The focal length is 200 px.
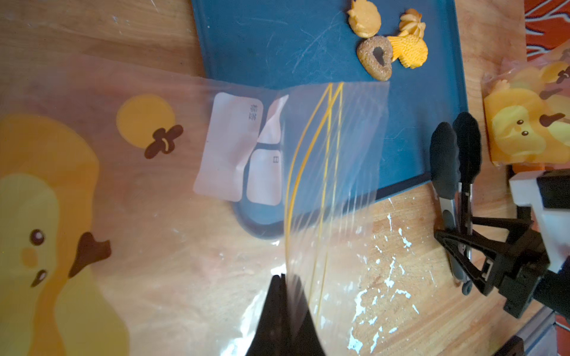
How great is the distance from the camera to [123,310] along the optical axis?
0.470ft

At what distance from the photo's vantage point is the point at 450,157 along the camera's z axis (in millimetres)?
246

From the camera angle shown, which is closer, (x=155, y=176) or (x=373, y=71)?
(x=155, y=176)

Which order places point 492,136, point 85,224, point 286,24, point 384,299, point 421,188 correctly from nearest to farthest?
point 85,224 < point 286,24 < point 384,299 < point 421,188 < point 492,136

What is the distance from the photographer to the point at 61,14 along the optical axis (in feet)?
0.43

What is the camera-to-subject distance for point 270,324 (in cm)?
6.7

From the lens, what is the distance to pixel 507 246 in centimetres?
24.7

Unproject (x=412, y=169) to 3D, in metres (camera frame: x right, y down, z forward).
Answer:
(0.169, -0.004, 0.273)

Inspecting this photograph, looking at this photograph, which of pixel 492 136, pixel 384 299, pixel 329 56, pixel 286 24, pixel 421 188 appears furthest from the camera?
pixel 492 136

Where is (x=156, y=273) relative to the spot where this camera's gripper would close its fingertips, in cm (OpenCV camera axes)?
(-10.1, 2.2, 5.7)

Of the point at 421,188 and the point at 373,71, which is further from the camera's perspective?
the point at 421,188

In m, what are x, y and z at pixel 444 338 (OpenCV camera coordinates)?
(0.235, 0.237, 0.302)

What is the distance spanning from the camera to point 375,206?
248 millimetres

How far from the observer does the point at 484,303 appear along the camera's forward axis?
352 mm

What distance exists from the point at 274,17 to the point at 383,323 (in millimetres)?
348

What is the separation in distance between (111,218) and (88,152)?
0.148 feet

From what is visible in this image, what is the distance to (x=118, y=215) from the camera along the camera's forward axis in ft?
0.47

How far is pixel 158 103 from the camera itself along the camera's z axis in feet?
0.51

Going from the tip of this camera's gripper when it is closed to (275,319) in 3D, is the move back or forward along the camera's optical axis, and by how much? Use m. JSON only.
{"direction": "back", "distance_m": 0.027}

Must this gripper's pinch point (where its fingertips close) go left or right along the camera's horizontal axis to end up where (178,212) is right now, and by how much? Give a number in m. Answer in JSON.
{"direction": "left", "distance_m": 0.088}

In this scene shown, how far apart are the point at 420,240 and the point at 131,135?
35.3 cm

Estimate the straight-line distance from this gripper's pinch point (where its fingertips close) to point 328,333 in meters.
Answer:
0.18

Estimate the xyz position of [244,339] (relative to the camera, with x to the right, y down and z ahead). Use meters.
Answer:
(-0.039, 0.141, 0.178)

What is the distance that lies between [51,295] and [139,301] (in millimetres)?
49

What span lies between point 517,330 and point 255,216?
0.60 metres

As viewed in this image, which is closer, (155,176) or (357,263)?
(155,176)
